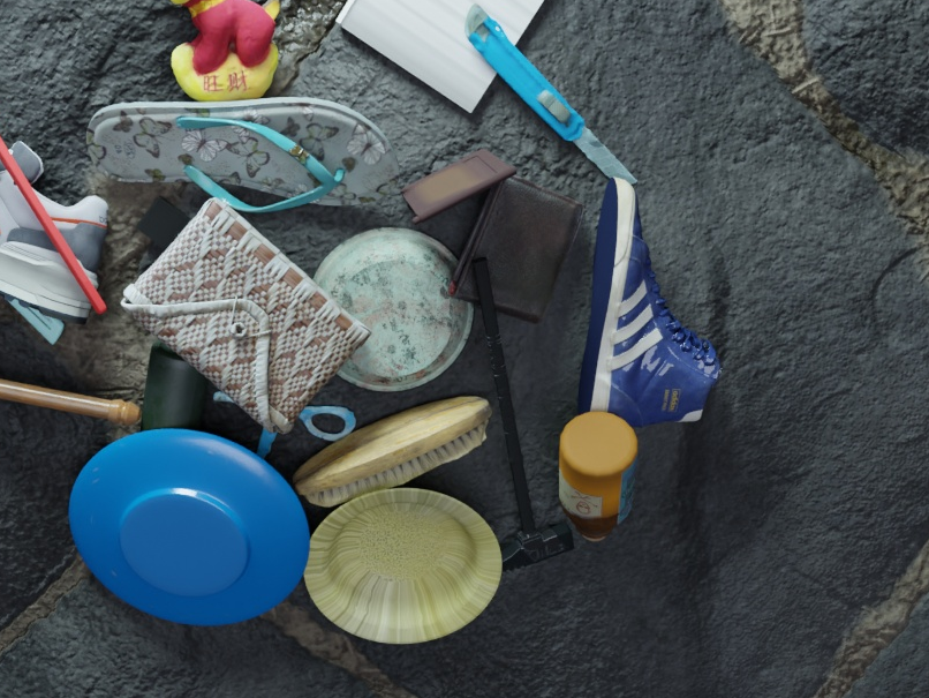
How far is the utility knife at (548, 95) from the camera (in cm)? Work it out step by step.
Opposite edges: (471, 7), (630, 184)
Physical size across the line of sight ≈ 21.1 cm
Size in pixels = √((630 - 471)² + (184 - 7)²) = 238 px
Focal length ≈ 1060 px
Distance from the camera = focal length · physical size / size in pixels = 1060 · 21.1 / 238 = 94.0 cm
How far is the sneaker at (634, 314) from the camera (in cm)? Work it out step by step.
Opposite edges: (632, 185), (607, 412)
Physical size across the line of sight ≈ 20.6 cm
Size in pixels = √((632 - 607)² + (412 - 185)²) = 228 px
Distance from the camera = focal length · physical size / size in pixels = 1060 · 20.6 / 228 = 95.8 cm
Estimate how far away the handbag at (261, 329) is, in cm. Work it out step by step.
Opposite edges: (166, 247), (323, 386)
Physical size across the line of sight ≈ 17.9 cm
Size in pixels = √((323 - 166)² + (386 - 247)²) = 210 px
Distance from the camera = focal length · physical size / size in pixels = 1060 · 17.9 / 210 = 90.4 cm
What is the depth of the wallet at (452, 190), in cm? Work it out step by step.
Opposite edges: (412, 220), (514, 168)
Physical size across the line of sight ≈ 9.7 cm
Size in pixels = √((514 - 412)² + (220 - 168)²) = 114 px
Distance from the camera = focal length · physical size / size in pixels = 1060 · 9.7 / 114 = 90.2 cm
